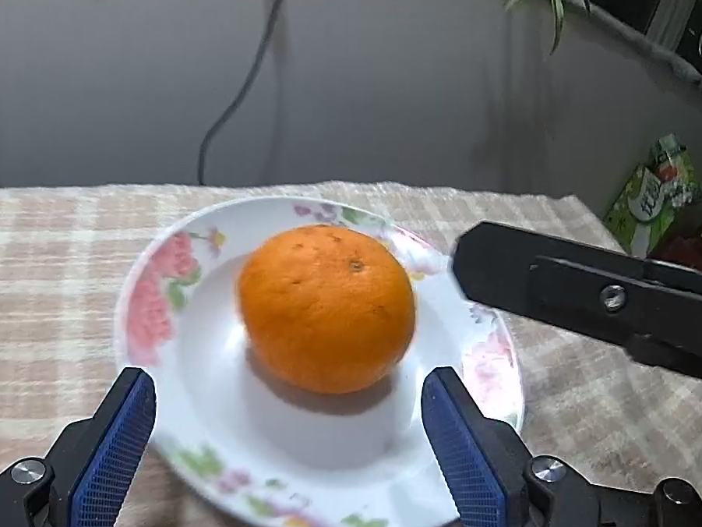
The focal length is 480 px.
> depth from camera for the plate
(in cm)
17.6 centimetres
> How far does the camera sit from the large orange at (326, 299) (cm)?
17.0 centimetres
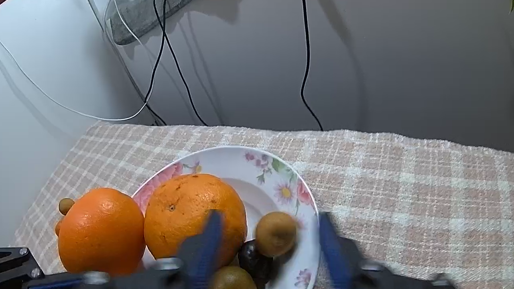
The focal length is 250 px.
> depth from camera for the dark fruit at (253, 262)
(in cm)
13.9 centimetres
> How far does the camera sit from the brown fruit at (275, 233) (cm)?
13.6 centimetres
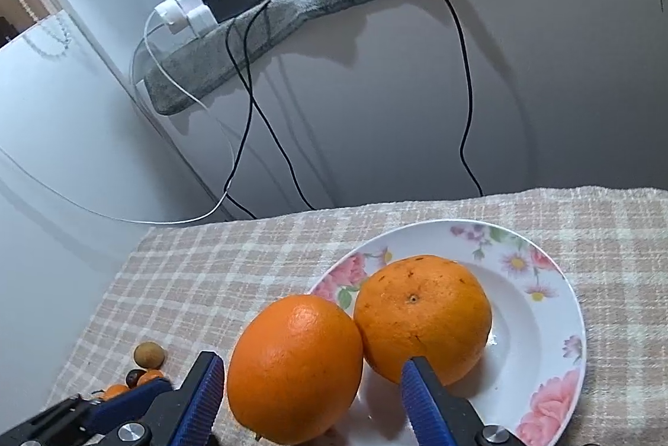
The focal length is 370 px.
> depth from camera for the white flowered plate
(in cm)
15.7 centimetres
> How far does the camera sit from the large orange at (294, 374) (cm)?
15.0 centimetres
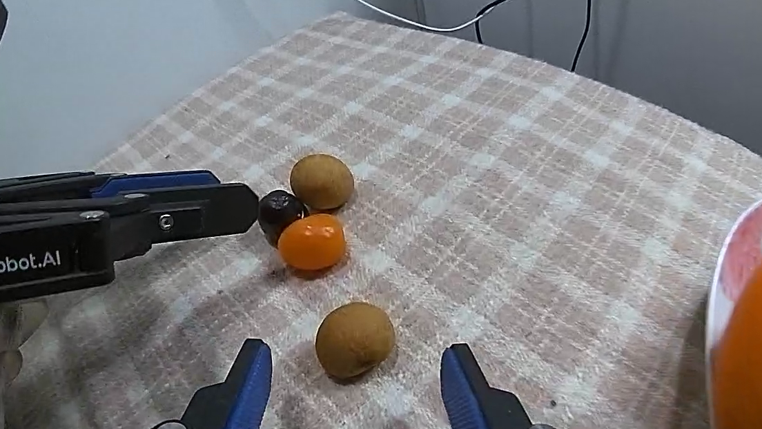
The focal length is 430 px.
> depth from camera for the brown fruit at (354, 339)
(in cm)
13.9 centimetres
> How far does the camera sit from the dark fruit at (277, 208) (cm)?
18.9 centimetres
